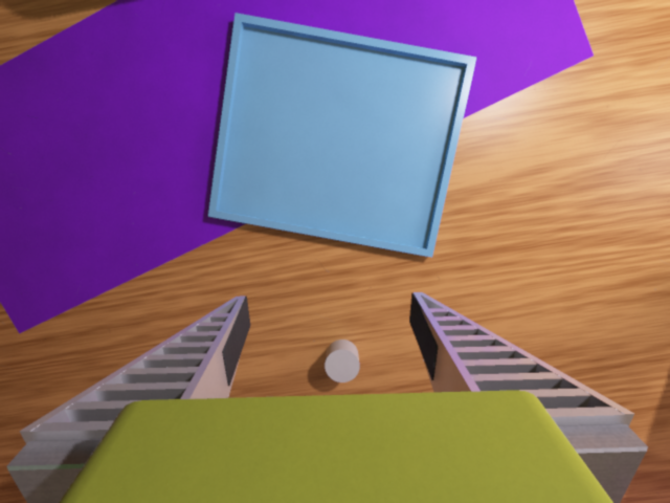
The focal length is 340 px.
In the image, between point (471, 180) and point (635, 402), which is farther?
point (635, 402)

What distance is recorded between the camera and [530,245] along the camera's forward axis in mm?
322

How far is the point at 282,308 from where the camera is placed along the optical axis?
1.098 ft

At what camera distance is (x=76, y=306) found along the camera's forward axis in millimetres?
339

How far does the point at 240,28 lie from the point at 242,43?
11mm

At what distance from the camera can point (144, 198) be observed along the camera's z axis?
1.061ft

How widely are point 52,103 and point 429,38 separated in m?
0.351

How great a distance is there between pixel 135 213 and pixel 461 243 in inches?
12.38

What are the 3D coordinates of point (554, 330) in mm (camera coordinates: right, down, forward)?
(216, 78, 332)

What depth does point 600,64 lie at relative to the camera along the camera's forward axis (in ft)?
0.987

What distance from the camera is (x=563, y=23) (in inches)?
11.69

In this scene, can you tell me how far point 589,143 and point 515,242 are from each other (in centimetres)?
11.0

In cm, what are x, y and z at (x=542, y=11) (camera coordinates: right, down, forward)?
(18.2, -21.1, 29.6)

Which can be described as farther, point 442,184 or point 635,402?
point 635,402

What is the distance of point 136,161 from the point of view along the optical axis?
31.9 cm

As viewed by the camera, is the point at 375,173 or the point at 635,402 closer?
the point at 375,173

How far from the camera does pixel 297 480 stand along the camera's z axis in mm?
43
